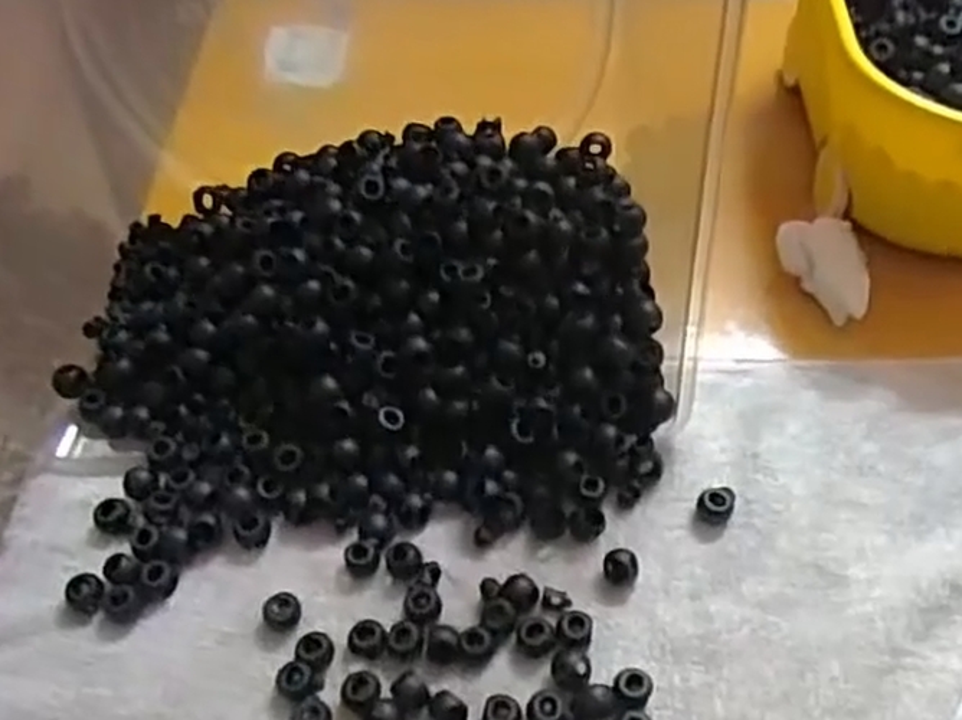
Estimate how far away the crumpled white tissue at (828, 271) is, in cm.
50.8
